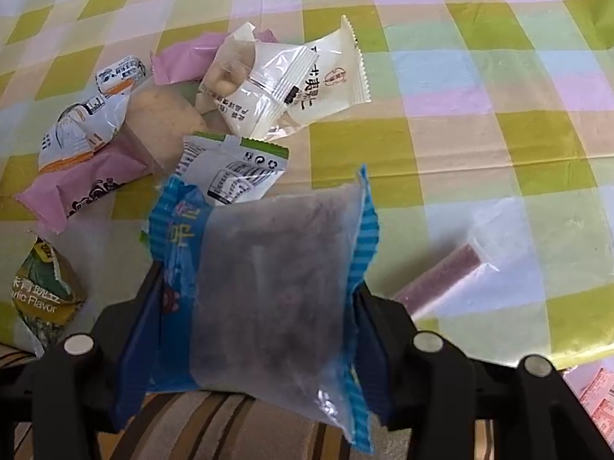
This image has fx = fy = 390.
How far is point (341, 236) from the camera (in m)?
0.098
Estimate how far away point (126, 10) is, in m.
0.334
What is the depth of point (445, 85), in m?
0.214
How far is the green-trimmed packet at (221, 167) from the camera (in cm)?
18.3
